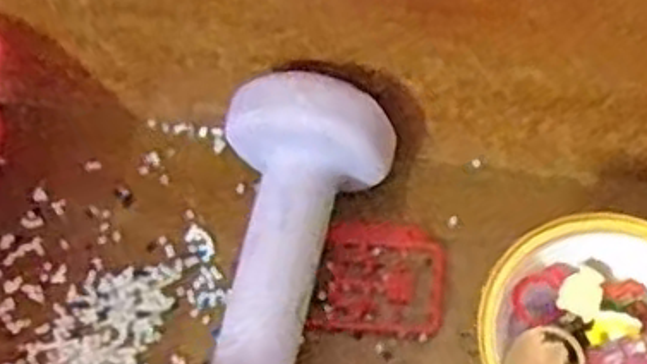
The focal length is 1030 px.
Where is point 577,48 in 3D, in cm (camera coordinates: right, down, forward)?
(10.4, -5.5, 41.7)

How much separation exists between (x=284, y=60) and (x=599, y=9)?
147 millimetres

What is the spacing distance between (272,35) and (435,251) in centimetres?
12.5

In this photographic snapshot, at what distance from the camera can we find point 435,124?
1.581 ft

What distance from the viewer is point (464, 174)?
491 millimetres

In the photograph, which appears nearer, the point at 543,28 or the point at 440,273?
the point at 543,28

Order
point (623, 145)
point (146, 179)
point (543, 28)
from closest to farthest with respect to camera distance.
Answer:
1. point (543, 28)
2. point (623, 145)
3. point (146, 179)

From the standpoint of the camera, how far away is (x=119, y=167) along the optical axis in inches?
20.64

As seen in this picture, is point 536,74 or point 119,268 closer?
point 536,74

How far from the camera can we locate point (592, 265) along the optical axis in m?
0.447

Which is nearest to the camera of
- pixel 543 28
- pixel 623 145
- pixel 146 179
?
pixel 543 28

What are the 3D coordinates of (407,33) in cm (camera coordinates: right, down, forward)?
(3.6, -6.3, 43.7)

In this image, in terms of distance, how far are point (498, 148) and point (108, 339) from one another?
20.3 centimetres

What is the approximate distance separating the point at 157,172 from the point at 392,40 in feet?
0.481

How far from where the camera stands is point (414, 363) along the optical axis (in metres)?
0.461

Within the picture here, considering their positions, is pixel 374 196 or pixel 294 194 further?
pixel 374 196

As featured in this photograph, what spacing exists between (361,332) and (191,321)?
80mm

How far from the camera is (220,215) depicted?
0.499 m

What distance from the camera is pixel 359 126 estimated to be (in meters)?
0.444

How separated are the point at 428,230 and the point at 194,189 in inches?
4.58

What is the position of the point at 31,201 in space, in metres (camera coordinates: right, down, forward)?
(-0.141, 0.010, 0.515)

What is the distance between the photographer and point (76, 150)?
527 millimetres

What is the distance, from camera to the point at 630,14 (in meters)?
0.396
